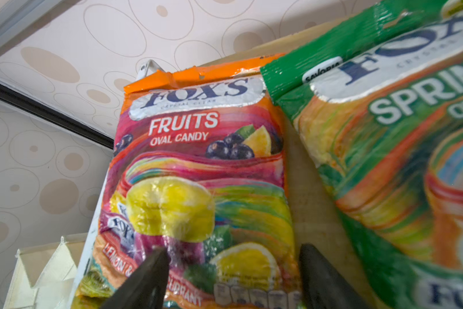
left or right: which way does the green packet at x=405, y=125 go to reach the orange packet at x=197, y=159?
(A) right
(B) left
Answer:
(B)
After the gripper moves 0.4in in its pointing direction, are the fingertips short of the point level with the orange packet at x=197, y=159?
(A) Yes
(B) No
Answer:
(A)
